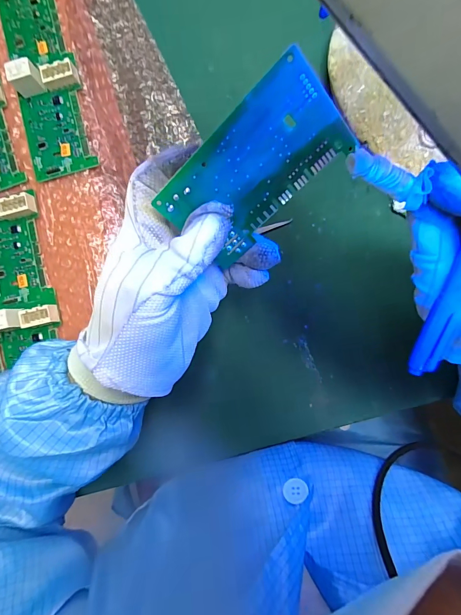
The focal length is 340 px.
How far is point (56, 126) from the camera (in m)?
0.29
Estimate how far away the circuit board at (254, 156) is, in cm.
18.1
